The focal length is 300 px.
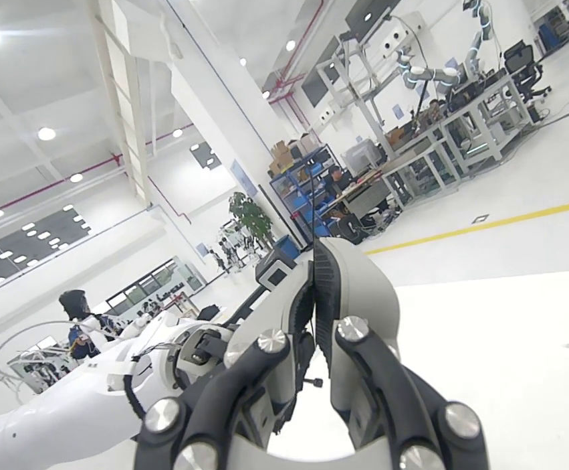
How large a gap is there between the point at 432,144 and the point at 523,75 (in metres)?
2.068

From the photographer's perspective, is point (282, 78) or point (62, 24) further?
point (282, 78)

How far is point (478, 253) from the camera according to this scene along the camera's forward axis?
6.546ft

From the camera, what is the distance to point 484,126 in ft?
10.936

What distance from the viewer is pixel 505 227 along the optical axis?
2.059m

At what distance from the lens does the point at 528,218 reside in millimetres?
1970

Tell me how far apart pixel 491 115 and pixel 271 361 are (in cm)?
466.9

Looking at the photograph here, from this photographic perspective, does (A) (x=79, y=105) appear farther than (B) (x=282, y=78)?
No

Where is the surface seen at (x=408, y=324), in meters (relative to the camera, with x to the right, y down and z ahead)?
(0.281, 0.204, 0.633)

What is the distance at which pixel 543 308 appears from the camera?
0.439 meters

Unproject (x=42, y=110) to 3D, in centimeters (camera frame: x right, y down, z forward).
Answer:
(-408.5, -207.2, 571.1)

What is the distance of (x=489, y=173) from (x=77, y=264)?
294.40 inches

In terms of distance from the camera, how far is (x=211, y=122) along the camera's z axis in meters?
5.198

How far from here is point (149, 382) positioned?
12.10 inches

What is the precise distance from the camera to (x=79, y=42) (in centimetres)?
521.6

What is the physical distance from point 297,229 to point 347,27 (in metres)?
4.702

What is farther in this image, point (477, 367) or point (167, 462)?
point (477, 367)
